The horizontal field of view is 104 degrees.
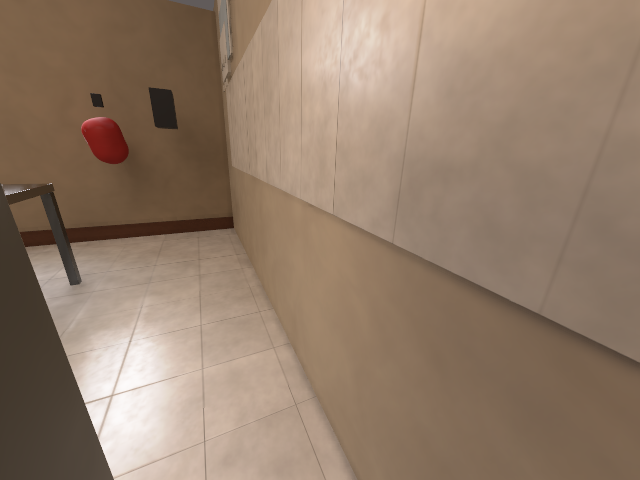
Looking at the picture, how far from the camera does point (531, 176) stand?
33.0 cm

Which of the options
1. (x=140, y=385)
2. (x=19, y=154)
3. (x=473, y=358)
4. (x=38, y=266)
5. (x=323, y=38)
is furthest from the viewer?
(x=19, y=154)

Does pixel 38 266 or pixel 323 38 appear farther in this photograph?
pixel 38 266

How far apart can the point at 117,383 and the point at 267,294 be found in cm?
103.8

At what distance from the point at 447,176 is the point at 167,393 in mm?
1534

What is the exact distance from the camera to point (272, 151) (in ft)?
4.670

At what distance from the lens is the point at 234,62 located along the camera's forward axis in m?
2.240

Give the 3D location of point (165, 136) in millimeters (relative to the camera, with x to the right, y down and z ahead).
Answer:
(-1957, -1311, 3176)

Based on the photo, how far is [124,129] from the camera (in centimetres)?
298.8

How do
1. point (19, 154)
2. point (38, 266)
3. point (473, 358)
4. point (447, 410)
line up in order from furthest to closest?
point (19, 154), point (38, 266), point (447, 410), point (473, 358)

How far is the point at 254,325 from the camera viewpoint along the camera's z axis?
68.54 inches

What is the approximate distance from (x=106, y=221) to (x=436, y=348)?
4012 mm

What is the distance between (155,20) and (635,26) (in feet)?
13.248

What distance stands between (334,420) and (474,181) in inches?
43.75

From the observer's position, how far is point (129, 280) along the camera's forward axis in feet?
7.448

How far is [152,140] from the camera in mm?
3133

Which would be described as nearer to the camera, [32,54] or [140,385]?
[140,385]

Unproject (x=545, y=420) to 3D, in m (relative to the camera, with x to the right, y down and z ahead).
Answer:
(0.321, 0.257, 0.357)

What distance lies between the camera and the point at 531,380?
36.8cm

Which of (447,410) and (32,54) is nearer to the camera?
(447,410)

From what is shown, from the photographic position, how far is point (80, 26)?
2590 mm

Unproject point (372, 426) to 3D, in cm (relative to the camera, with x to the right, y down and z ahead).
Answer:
(16.6, 58.9, 79.2)

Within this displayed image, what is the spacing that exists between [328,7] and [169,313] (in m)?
1.994
